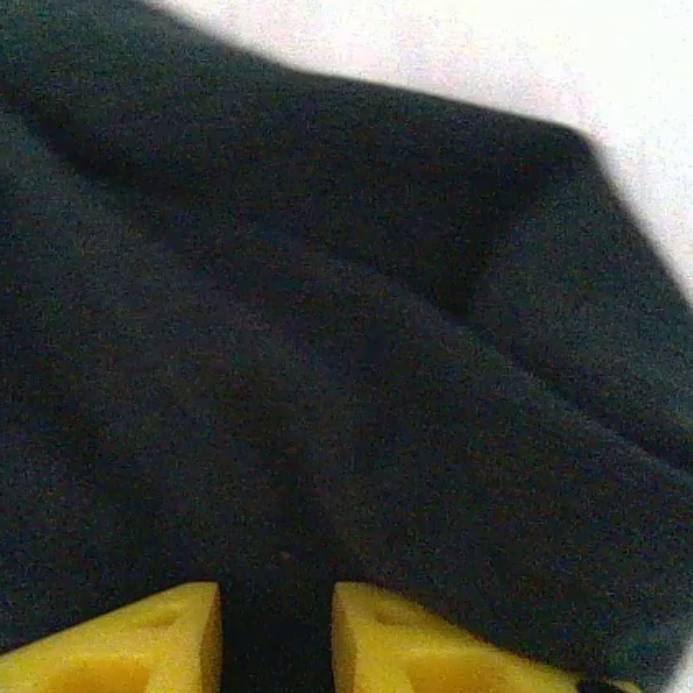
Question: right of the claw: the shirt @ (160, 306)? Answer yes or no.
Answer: no

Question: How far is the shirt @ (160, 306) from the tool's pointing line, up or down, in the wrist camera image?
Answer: up 3.9 cm

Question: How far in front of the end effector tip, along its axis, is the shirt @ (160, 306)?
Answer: about 2.3 cm

